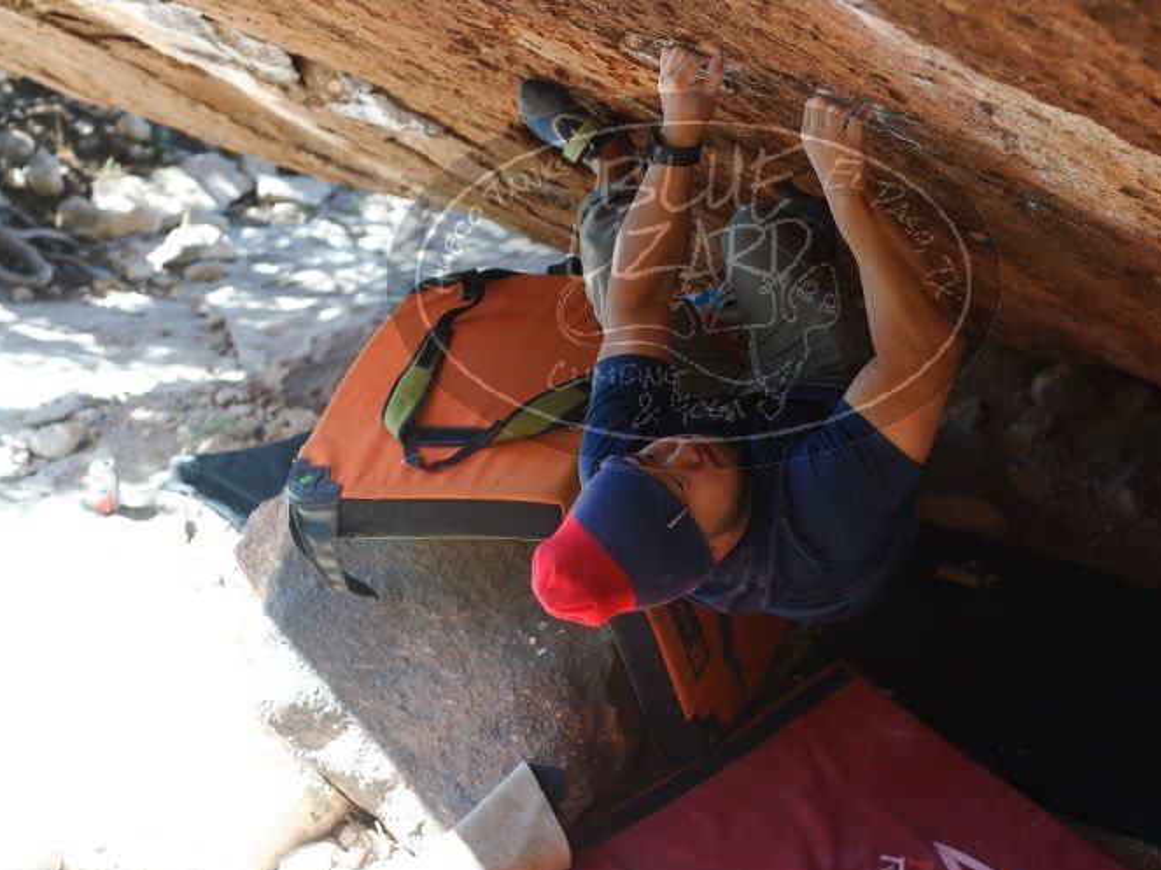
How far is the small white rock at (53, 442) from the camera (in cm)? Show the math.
Opposite edges: (26, 446), (88, 435)
Real size ≈ 19.9 cm
Apparent size = sqrt((88 - 26)^2 + (446 - 435)^2) = 63 px
Focal length ≈ 1240 px
Distance from the camera = focal length * real size / apparent size = 1240 * 19.9 / 63 = 391.7 cm
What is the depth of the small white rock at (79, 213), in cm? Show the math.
Opposite edges: (55, 215), (98, 215)
Real size ≈ 20.7 cm
Apparent size = 98 - 55 = 43 px
Distance from the camera = focal length * real size / apparent size = 1240 * 20.7 / 43 = 596.9 cm
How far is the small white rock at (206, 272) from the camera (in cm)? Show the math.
Opposite edges: (182, 272), (225, 271)
Real size ≈ 19.7 cm
Apparent size = sqrt((225 - 182)^2 + (272 - 271)^2) = 43 px
Distance from the camera = focal length * real size / apparent size = 1240 * 19.7 / 43 = 568.1 cm
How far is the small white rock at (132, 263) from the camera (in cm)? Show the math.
Opposite edges: (121, 249), (146, 282)
Real size ≈ 19.1 cm
Apparent size = sqrt((146 - 121)^2 + (282 - 249)^2) = 41 px
Distance from the camera = focal length * real size / apparent size = 1240 * 19.1 / 41 = 577.7 cm
